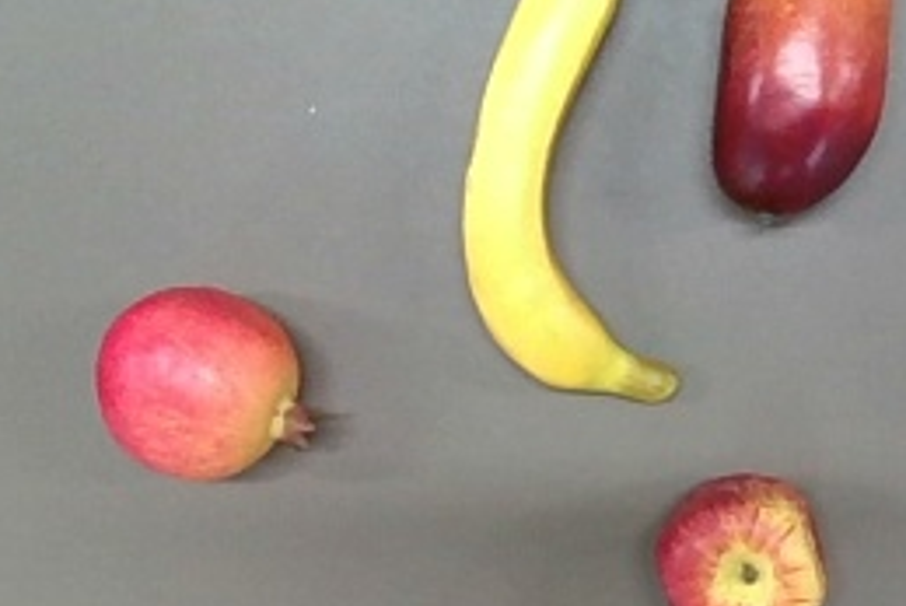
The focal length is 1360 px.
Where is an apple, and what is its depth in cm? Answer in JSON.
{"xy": [732, 551], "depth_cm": 52.8}
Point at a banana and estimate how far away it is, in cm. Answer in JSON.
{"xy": [540, 320], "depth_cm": 54.0}
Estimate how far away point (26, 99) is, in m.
0.558
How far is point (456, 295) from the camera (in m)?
0.570
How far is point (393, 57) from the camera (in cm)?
55.0
